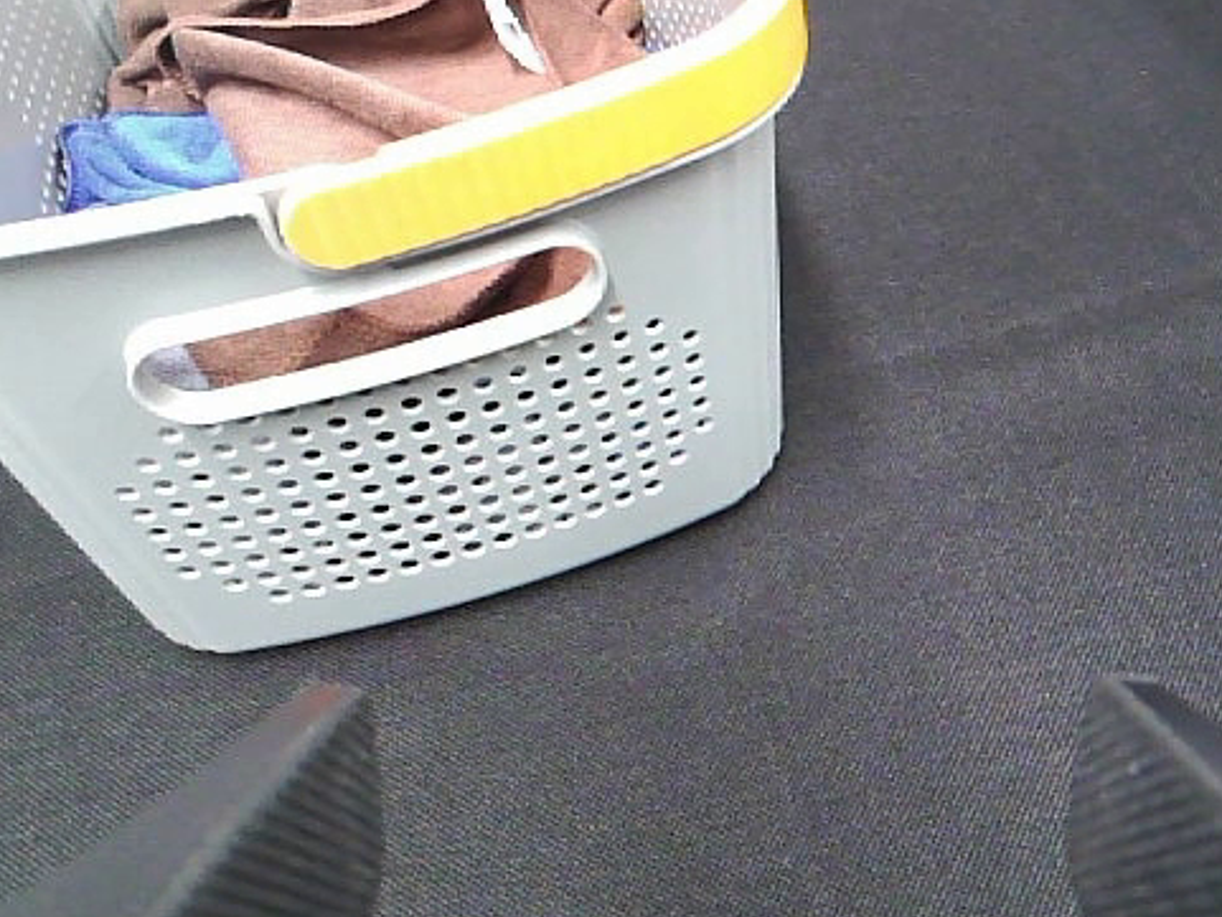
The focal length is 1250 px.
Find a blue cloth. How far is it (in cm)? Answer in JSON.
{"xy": [138, 153], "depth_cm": 48.2}
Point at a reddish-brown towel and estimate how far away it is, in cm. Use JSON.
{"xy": [397, 26], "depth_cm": 50.8}
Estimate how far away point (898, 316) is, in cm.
50.1
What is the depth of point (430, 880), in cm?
36.9
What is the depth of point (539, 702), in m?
0.404
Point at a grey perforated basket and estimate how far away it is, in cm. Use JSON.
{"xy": [445, 448], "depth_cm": 36.7}
